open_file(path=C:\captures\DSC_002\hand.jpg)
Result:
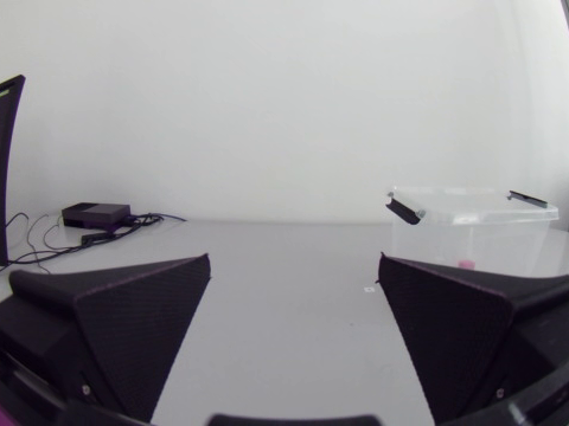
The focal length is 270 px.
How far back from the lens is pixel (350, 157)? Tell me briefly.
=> 754 millimetres from the camera.
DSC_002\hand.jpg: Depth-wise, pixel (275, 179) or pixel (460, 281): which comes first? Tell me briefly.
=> Pixel (460, 281) is nearer the lens.
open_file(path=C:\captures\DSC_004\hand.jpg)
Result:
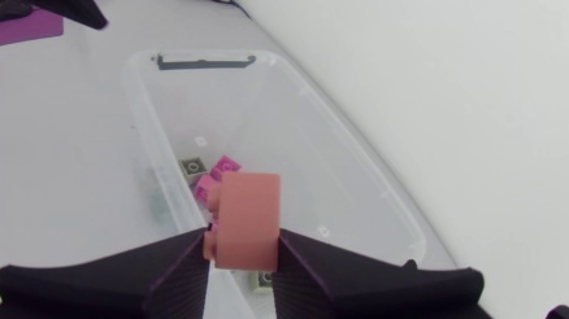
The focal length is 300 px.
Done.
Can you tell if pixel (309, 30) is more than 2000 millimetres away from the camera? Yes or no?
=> no
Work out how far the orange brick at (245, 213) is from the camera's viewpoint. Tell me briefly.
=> It's 93 millimetres away.
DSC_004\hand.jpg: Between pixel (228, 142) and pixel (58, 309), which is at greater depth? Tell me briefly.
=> Pixel (228, 142) is farther.
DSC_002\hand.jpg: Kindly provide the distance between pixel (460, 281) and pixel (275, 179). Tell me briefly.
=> About 738 millimetres, straight-line.
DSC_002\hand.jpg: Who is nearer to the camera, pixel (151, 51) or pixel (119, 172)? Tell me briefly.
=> Pixel (151, 51) is closer.
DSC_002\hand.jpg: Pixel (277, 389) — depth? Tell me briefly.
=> The depth is 245 millimetres.
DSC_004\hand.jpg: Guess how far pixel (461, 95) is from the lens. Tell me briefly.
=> Close to 475 millimetres.
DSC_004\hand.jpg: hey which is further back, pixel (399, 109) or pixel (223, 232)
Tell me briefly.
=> Pixel (399, 109) is more distant.
